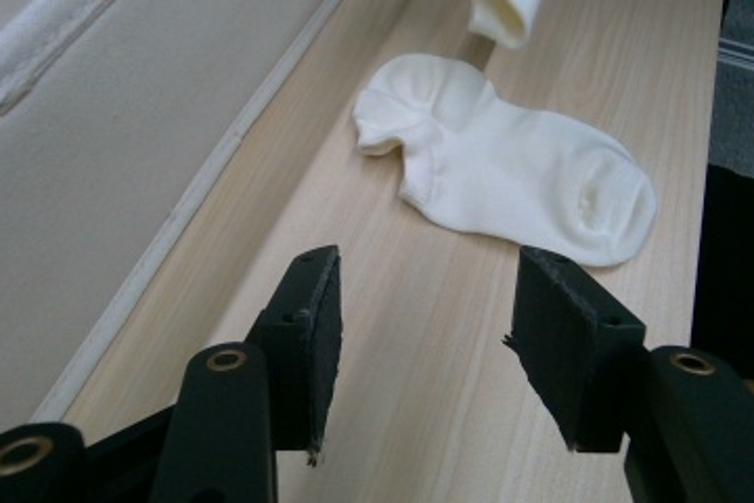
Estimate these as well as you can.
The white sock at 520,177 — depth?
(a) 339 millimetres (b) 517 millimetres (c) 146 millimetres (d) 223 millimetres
d
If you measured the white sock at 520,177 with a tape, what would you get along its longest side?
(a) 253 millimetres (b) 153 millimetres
b
